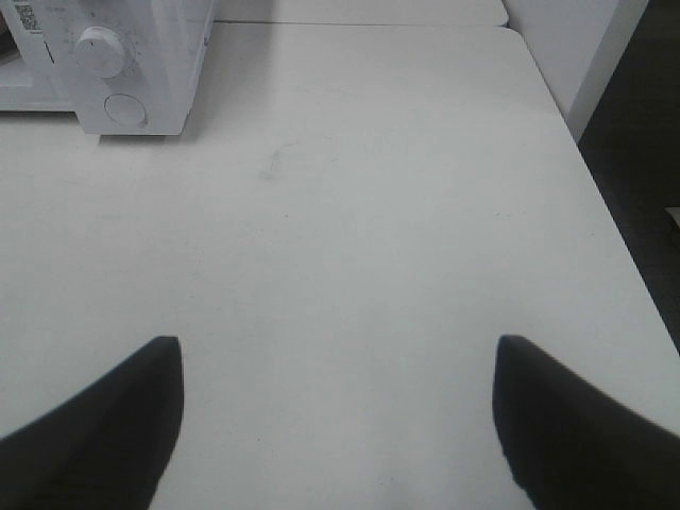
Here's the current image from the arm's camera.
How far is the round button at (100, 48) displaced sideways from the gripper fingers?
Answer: Should be 0.183m left.
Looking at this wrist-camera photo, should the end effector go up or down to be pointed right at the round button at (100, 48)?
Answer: Up in the wrist-cam view.
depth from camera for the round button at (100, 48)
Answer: Its depth is about 0.424m.
